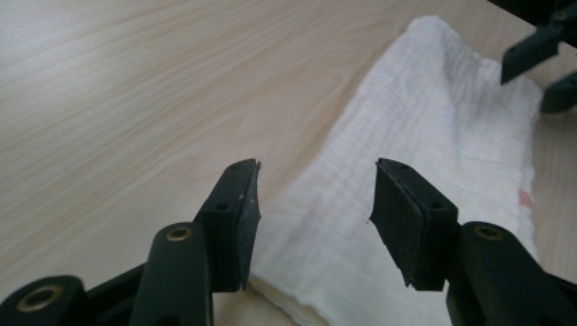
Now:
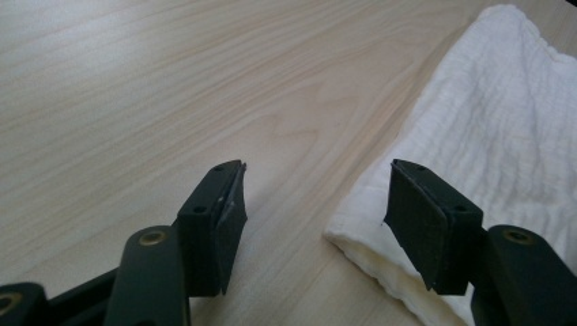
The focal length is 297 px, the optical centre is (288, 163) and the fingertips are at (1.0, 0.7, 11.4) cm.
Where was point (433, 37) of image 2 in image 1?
[361, 54]
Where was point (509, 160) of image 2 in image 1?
[430, 170]
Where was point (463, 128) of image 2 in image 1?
[379, 144]
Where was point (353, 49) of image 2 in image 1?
[278, 76]
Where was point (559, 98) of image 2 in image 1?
[484, 102]
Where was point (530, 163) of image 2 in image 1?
[450, 170]
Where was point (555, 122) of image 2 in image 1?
[479, 126]
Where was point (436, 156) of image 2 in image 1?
[347, 177]
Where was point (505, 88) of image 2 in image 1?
[428, 98]
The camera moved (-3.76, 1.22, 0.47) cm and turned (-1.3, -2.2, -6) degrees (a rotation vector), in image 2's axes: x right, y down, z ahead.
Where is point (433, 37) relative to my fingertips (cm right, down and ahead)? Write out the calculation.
Match in image 1: (361, 54)
Lens distortion: small
Without the rotation = (361, 54) rotated by (1.3, 2.2, 6) degrees = (385, 54)
Shift in x = 385 − 433 = -48 px
Pixels from centre = 385 − 288 = 97 px
Depth = (focal length × move right − pixels from centre × move ahead) ÷ shift = (297 × (-3.76) − 97 × 0.47) ÷ (-48) = (-1116.72 − 45.59) ÷ (-48) = -1162.31 ÷ (-48) = 24.2 cm
Right of the camera ≈ 11.9 cm
Down from the camera ≈ -10.4 cm
From the fingertips = (right, down, depth) − fingertips = (11.9, -10.4, 24.2) − (1.0, 0.7, 11.4) = (10.9, -11.1, 12.8) cm
Would the fingertips close on that exact spot? no
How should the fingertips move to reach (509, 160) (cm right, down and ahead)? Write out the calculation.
Match in image 1: (430, 170)
Lens distortion: small
Without the rotation = (430, 170) rotated by (1.3, 2.2, 6) degrees = (443, 179)
Shift in x = 443 − 509 = -66 px
Pixels from centre = 443 − 288 = 155 px
Depth = (focal length × move right − pixels from centre × move ahead) ÷ shift = (297 × (-3.76) − 155 × 0.47) ÷ (-66) = (-1116.72 − 72.85) ÷ (-66) = -1189.57 ÷ (-66) = 18.0 cm
Right of the camera ≈ 13.6 cm
Down from the camera ≈ -0.1 cm
From the fingertips = (right, down, depth) − fingertips = (13.6, -0.1, 18.0) − (1.0, 0.7, 11.4) = (12.6, -0.8, 6.6) cm
Would the fingertips close on that exact spot? no
